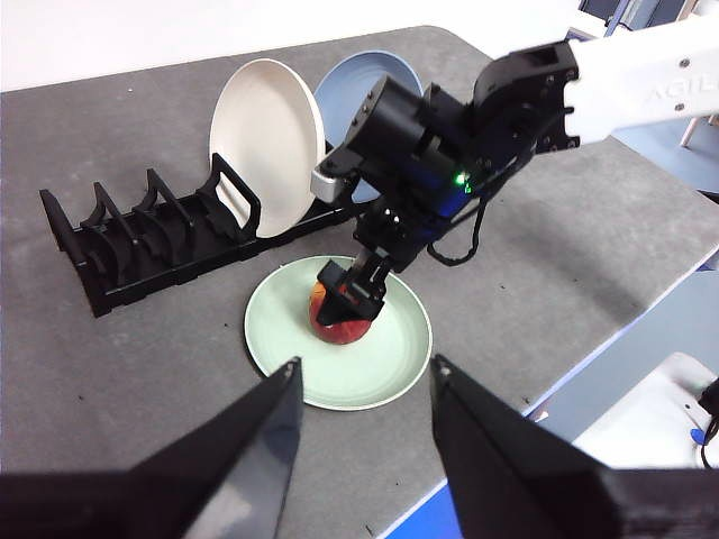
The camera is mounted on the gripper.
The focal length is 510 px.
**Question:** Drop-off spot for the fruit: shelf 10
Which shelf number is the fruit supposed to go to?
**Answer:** The fruit should go to shelf 10.

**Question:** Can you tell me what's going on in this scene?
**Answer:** A black robotic hand on a white arm is reaching down to a round red fruit on a pale green plate. Behind it, a cream plate and a blue plate stand by a black rack on a dark grey table. The dark jaws of a gripper show at the bottom edge.

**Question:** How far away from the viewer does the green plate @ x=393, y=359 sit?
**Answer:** 22 inches

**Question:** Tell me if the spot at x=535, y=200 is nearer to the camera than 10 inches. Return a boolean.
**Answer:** False

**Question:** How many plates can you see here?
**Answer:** There are three plates.

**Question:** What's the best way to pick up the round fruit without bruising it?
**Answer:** Grip it gently around its sides.

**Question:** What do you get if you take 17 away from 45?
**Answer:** 28

